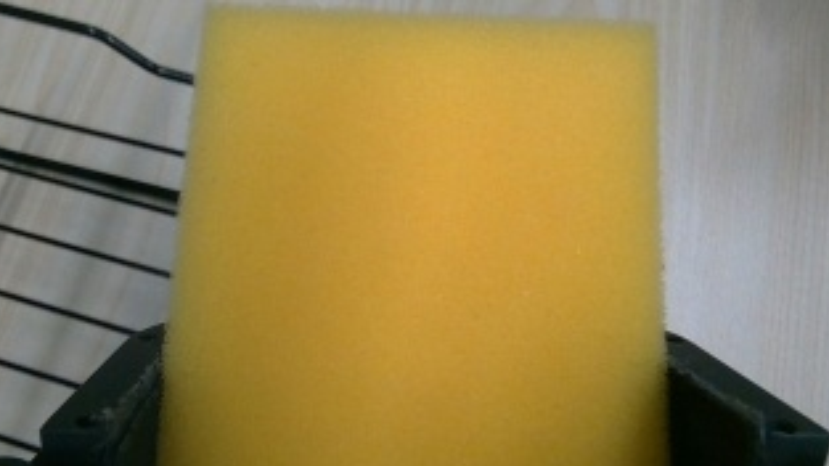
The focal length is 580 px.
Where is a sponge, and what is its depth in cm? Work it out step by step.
Pixel: (411, 329)
Edge pixels: (170, 323), (660, 323)
Size in pixels = 660 - 170 = 490 px
True size ≈ 6.8 cm
Distance = focal length × true size / size in pixels = 580 × 6.8 / 490 = 8.0 cm
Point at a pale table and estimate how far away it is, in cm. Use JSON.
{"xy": [795, 173], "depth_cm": 19.6}
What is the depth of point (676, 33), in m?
0.211
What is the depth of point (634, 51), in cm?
8.3
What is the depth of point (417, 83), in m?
0.081
